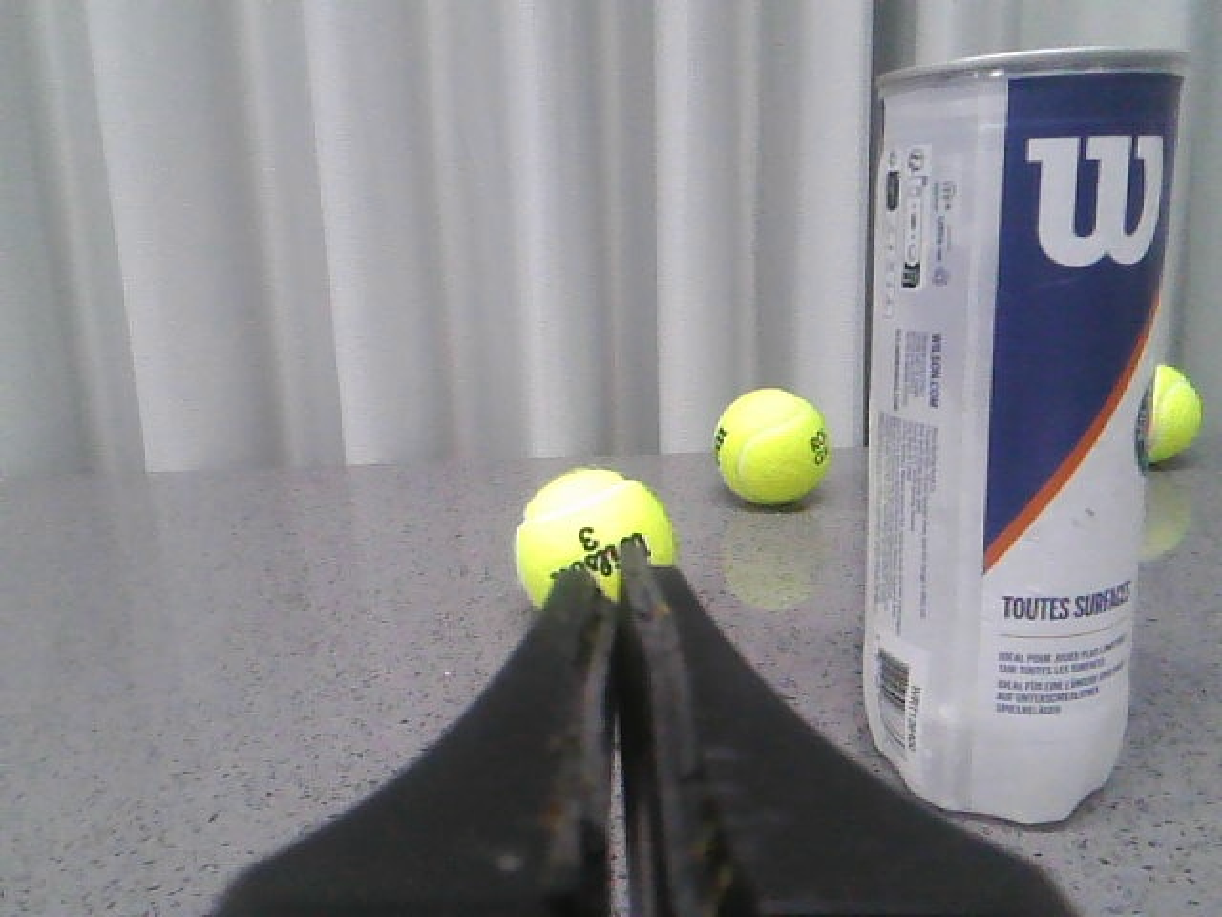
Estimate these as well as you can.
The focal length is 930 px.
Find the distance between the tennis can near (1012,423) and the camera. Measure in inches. roughly 9.4 in
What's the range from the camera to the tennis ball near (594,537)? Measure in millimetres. roughly 374 mm
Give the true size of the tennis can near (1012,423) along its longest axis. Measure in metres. roughly 0.207 m
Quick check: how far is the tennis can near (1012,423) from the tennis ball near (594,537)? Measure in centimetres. roughly 18.0 cm
